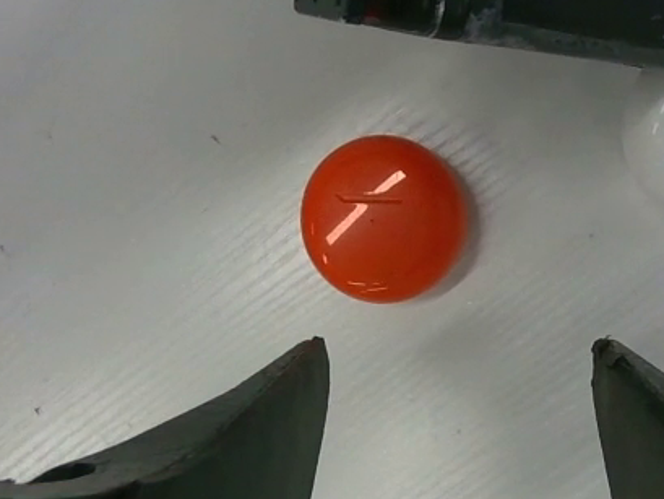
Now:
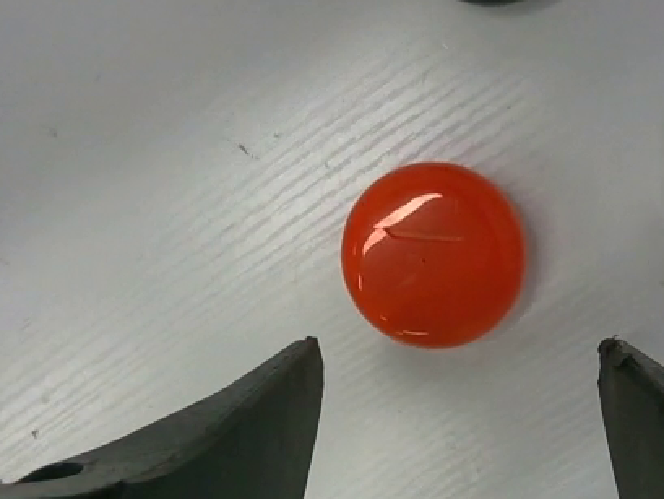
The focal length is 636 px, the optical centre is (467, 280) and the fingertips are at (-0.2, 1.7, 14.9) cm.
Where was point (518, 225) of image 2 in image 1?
[455, 185]
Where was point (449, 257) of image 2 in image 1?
[394, 215]
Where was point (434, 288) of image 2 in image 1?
[383, 245]
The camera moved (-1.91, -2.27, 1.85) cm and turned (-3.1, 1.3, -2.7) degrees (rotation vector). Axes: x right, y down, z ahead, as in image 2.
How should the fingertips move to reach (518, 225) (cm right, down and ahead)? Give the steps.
Match in image 1: (455, 185)
Lens distortion: small
Without the rotation = (455, 185) rotated by (3.1, -1.3, 2.7) degrees = (446, 149)
Disparity in y = 149 - 225 = -76 px
Pixels from centre = 149 - 280 = -131 px
Depth = (focal length * move down - pixels from centre * move ahead) / disparity = (636 * (-2.27) - (-131) * 1.85) / (-76) = (-1443.72 - (-242.35)) / (-76) = -1201.37 / (-76) = 15.8 cm
Right of the camera = (x - centre x) * depth / focal length = (518 - 467) * 15.8 / 636 = 1.3 cm
Down from the camera = (y - centre y) * depth / focal length = (225 - 280) * 15.8 / 636 = -1.4 cm
From the fingertips = (right, down, depth) - fingertips = (1.3, -1.4, 15.8) - (-0.2, 1.7, 14.9) = (1.5, -3.1, 0.9) cm
If I closed now, would that point be between the fingertips? no
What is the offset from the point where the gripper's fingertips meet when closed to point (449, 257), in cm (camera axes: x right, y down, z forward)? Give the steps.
Match in image 1: (394, 215)
Lens distortion: small
Without the rotation = (394, 215) rotated by (3.1, -1.3, 2.7) degrees = (383, 176)
Disparity in y = 176 - 257 = -81 px
Pixels from centre = 176 - 280 = -104 px
Depth = (focal length * move down - pixels from centre * move ahead) / disparity = (636 * (-2.27) - (-104) * 1.85) / (-81) = (-1443.72 - (-192.4)) / (-81) = -1251.32 / (-81) = 15.4 cm
Right of the camera = (x - centre x) * depth / focal length = (449 - 467) * 15.4 / 636 = -0.4 cm
Down from the camera = (y - centre y) * depth / focal length = (257 - 280) * 15.4 / 636 = -0.6 cm
From the fingertips = (right, down, depth) - fingertips = (-0.4, -0.6, 15.4) - (-0.2, 1.7, 14.9) = (-0.2, -2.3, 0.5) cm
If I closed now, would that point be between the fingertips? no
